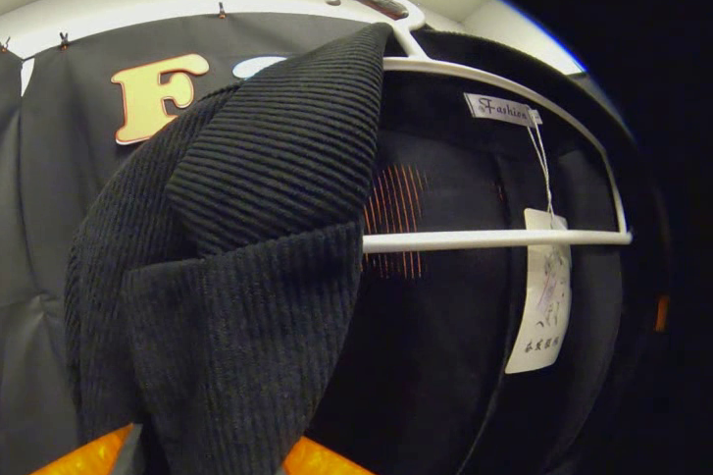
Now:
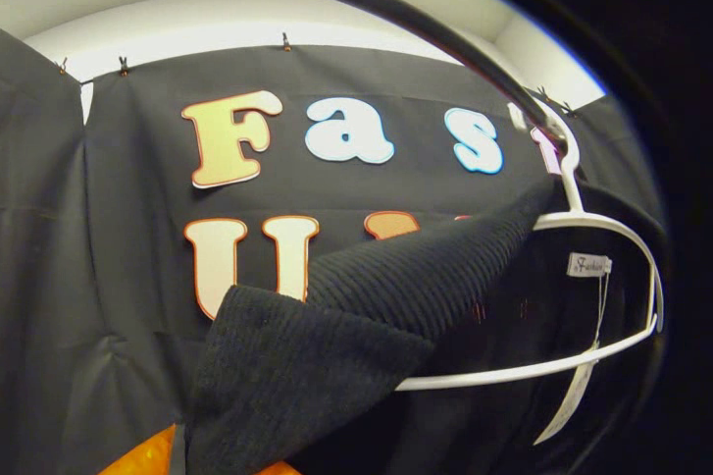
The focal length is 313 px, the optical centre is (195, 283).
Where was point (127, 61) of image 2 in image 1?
[67, 36]
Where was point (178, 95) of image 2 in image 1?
[110, 63]
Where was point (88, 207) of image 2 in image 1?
[21, 172]
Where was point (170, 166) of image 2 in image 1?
[97, 127]
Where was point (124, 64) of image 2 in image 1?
[64, 39]
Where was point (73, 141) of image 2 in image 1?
[8, 111]
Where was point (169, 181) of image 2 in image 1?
[96, 141]
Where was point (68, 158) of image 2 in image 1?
[3, 126]
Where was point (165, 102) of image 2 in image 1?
[98, 70]
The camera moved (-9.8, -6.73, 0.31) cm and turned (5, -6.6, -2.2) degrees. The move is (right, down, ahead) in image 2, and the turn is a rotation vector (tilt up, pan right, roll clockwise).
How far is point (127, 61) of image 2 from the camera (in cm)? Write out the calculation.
Match in image 1: (67, 36)
Lens distortion: too large to triangulate
Depth ≈ 93.4 cm
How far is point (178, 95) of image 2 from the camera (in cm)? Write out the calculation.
Match in image 1: (110, 63)
Lens distortion: too large to triangulate
Depth ≈ 84.4 cm
